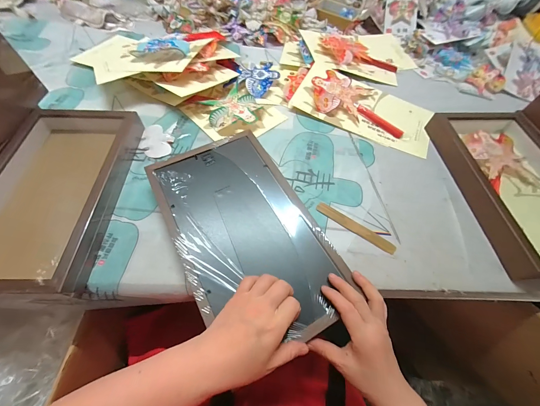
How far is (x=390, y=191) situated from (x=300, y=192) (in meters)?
0.175

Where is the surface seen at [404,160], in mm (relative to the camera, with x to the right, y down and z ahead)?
(287, -91, 515)

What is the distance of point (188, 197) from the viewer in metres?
0.392

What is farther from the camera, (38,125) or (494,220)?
(38,125)

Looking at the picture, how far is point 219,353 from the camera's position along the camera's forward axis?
0.803 feet

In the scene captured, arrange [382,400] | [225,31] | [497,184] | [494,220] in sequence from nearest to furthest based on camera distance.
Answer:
[382,400]
[494,220]
[497,184]
[225,31]

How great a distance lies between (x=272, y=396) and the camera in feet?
1.202

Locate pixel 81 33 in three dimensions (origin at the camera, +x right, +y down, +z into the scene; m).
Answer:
(-0.566, -0.511, 0.731)

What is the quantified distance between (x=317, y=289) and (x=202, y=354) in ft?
0.523

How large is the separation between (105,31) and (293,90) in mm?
632

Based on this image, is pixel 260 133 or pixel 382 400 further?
pixel 260 133

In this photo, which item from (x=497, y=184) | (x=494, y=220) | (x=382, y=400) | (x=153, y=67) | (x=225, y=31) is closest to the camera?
(x=382, y=400)

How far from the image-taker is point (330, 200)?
1.475 ft

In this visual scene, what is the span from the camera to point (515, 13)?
31.45 inches

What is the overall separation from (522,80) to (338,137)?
1.951 ft

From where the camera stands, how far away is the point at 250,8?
791mm

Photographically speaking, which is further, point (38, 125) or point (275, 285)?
point (38, 125)

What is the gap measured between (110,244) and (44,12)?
3.074 ft

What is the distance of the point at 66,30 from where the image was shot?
29.05 inches

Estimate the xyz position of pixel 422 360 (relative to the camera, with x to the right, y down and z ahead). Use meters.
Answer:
(0.368, 0.379, 0.587)

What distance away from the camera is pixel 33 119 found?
46.9cm

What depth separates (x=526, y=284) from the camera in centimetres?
38.1

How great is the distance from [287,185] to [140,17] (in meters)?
0.826
